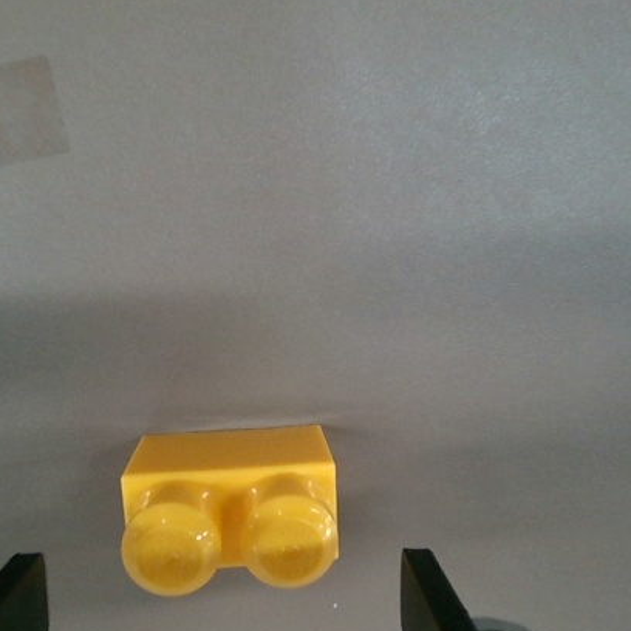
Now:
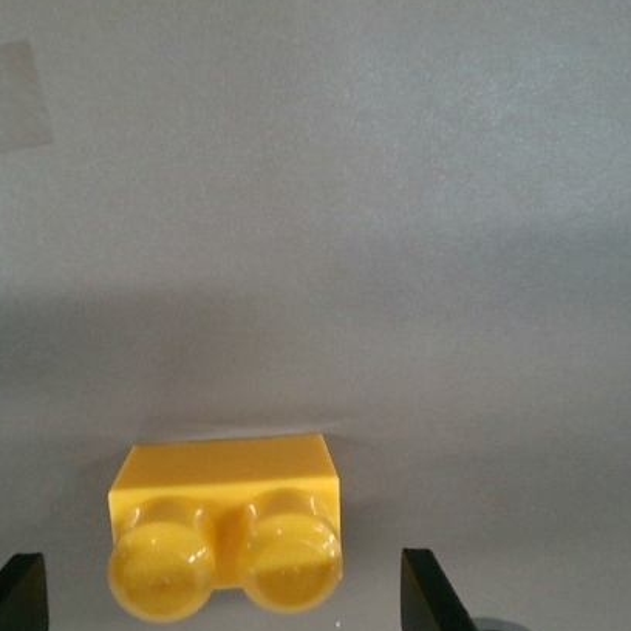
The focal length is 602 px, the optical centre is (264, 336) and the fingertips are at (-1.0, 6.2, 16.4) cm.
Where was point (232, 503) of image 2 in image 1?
[235, 487]
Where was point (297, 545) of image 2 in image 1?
[297, 524]
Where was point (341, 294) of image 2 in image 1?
[338, 293]
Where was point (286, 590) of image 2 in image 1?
[286, 566]
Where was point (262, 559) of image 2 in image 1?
[263, 537]
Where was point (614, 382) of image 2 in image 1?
[596, 377]
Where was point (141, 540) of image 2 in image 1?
[152, 520]
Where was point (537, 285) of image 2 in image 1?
[522, 285]
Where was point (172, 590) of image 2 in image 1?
[181, 565]
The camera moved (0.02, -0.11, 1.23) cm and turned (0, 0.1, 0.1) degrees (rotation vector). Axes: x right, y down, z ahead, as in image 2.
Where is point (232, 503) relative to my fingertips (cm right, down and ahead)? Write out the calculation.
Match in image 1: (235, 487)
Lens distortion: small
Without the rotation = (235, 487) rotated by (0, -0.1, -0.1) degrees = (234, 487)
Disparity in y = 487 − 503 = -16 px
Pixels from centre = 487 − 336 = 151 px
Depth = (focal length × move down − pixels from centre × move ahead) / disparity = (602 × (-0.11) − 151 × 1.23) / (-16) = (-66.22 − 185.73) / (-16) = -251.95 / (-16) = 15.7 cm
Right of the camera = (x − centre x) × depth / focal length = (232 − 264) × 15.7 / 602 = -0.8 cm
Down from the camera = (y − centre y) × depth / focal length = (503 − 336) × 15.7 / 602 = 4.4 cm
From the fingertips = (right, down, depth) − fingertips = (-0.8, 4.4, 15.7) − (-1.0, 6.2, 16.4) = (0.2, -1.8, -0.7) cm
Is that point where the fingertips would close? no
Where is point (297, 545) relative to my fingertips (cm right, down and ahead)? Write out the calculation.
Match in image 1: (297, 524)
Lens distortion: small
Without the rotation = (297, 524) rotated by (0, -0.1, -0.1) degrees = (296, 524)
Disparity in y = 524 − 545 = -21 px
Pixels from centre = 524 − 336 = 188 px
Depth = (focal length × move down − pixels from centre × move ahead) / disparity = (602 × (-0.11) − 188 × 1.23) / (-21) = (-66.22 − 231.24) / (-21) = -297.46 / (-21) = 14.2 cm
Right of the camera = (x − centre x) × depth / focal length = (297 − 264) × 14.2 / 602 = 0.8 cm
Down from the camera = (y − centre y) × depth / focal length = (545 − 336) × 14.2 / 602 = 4.9 cm
From the fingertips = (right, down, depth) − fingertips = (0.8, 4.9, 14.2) − (-1.0, 6.2, 16.4) = (1.8, -1.3, -2.2) cm
Is that point where the fingertips would close? maybe
